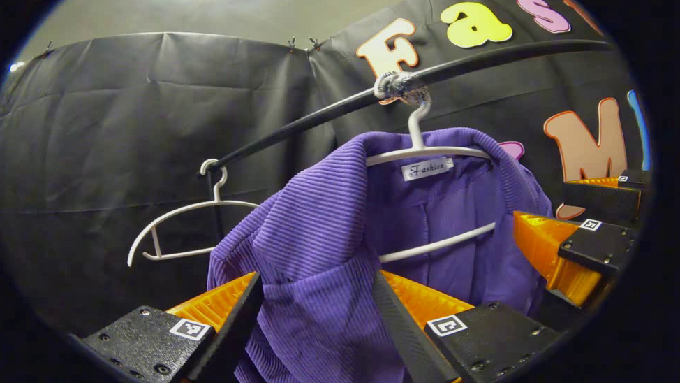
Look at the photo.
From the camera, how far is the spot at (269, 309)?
13.2 centimeters
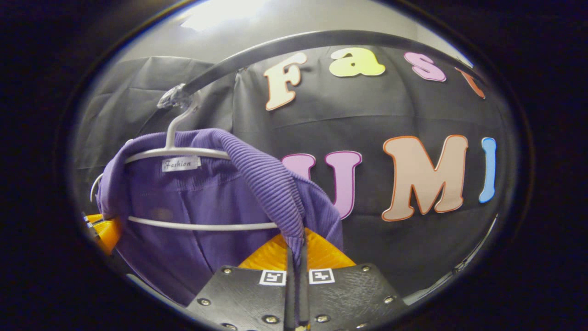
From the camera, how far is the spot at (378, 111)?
39.4 centimeters
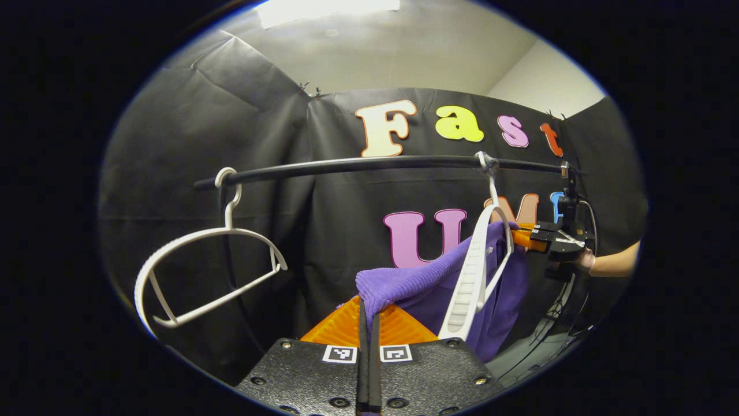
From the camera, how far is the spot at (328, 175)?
70.1 centimeters
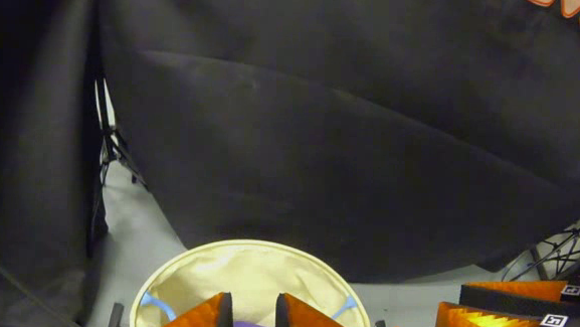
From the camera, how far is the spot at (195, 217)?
76.5 centimeters
